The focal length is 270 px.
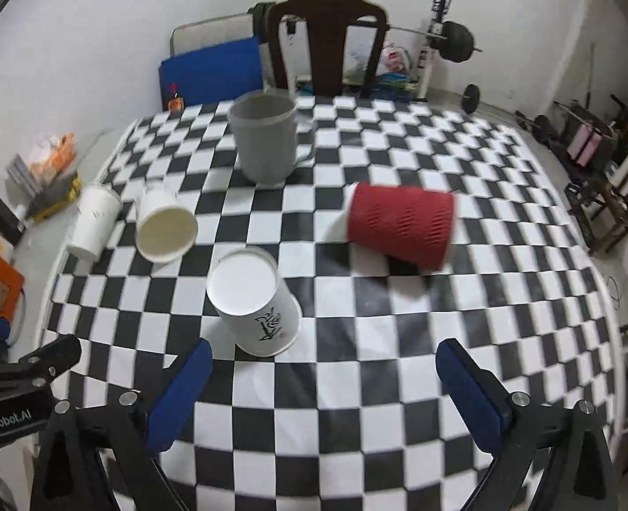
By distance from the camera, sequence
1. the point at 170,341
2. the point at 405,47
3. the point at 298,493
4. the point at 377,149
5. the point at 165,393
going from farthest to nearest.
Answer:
1. the point at 405,47
2. the point at 377,149
3. the point at 170,341
4. the point at 298,493
5. the point at 165,393

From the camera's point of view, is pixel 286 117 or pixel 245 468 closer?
pixel 245 468

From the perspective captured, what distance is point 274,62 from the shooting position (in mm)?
777

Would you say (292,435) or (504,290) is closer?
(292,435)

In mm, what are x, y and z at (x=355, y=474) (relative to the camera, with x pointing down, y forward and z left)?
(195, 182, -36)

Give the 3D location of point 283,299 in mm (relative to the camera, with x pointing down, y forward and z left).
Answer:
(33, 201, 23)

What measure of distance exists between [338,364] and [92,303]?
31.5 cm

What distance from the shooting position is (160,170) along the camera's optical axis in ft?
1.253

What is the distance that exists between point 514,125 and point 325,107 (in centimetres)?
270.6

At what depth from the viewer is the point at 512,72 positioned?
159.7 cm

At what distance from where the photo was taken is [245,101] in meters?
0.305

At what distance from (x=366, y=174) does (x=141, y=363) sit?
37.1 centimetres

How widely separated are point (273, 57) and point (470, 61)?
2013mm

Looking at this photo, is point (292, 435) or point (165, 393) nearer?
point (165, 393)

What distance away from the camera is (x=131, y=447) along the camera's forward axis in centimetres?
4.9

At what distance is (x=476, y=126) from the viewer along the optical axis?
47.0 cm

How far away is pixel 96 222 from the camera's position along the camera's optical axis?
0.275 m

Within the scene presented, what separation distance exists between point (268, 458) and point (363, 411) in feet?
0.319

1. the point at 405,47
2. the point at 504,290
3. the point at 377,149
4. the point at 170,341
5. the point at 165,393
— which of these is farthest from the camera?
the point at 405,47

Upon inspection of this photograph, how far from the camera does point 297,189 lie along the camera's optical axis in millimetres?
350

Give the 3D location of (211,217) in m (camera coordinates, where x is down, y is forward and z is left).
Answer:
(-0.049, 0.328, 0.130)

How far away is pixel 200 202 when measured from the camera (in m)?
0.341

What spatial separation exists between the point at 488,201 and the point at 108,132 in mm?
826
